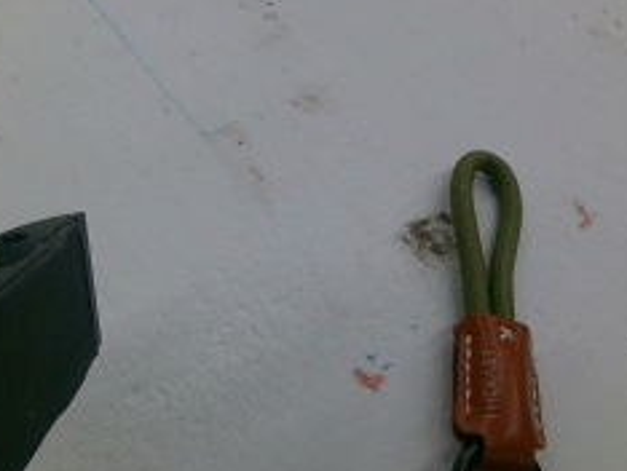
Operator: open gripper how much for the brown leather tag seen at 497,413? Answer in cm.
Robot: 2.2 cm.
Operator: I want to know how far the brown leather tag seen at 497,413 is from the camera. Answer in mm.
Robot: 148 mm.
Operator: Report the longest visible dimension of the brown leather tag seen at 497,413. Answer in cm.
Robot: 3.9 cm.
